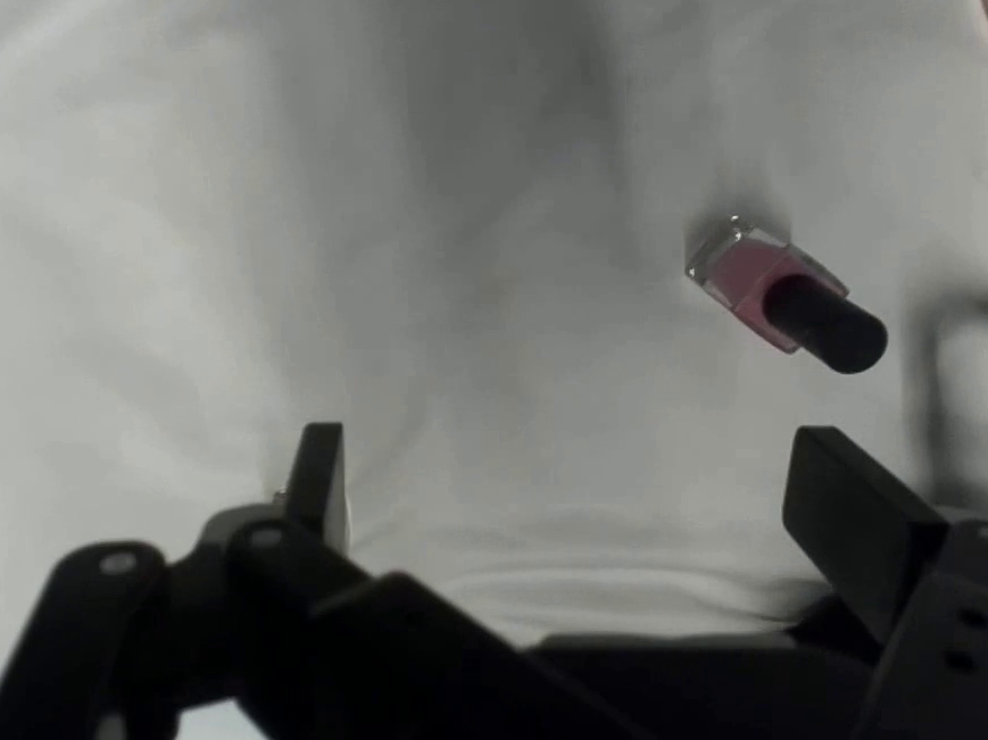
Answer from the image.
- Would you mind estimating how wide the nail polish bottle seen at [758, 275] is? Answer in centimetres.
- approx. 2.7 cm
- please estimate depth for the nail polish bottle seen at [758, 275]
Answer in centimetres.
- approx. 25.9 cm
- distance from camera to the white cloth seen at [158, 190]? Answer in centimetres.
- approx. 27.7 cm
